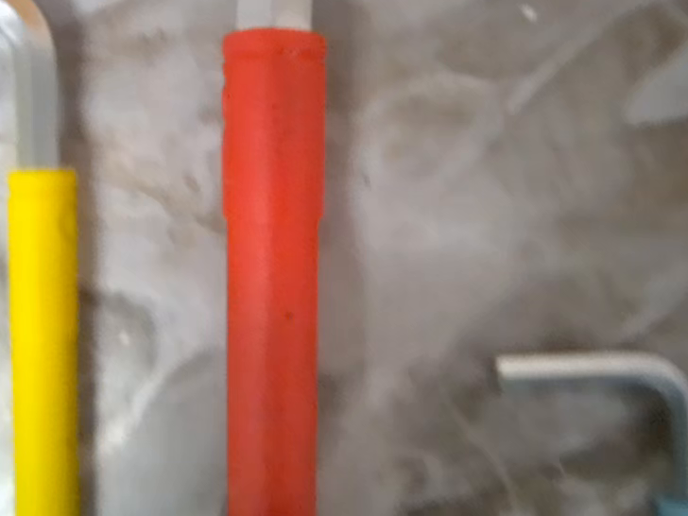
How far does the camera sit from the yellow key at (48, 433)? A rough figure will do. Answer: about 4 inches
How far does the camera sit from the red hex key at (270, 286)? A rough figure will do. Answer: about 3 inches
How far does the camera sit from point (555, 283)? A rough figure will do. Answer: about 4 inches
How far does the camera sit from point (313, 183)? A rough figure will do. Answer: about 3 inches
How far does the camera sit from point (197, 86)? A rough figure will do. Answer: about 4 inches
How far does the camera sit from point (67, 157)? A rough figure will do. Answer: about 4 inches
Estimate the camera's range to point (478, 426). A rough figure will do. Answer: about 4 inches
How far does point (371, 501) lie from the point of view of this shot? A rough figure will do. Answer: about 4 inches
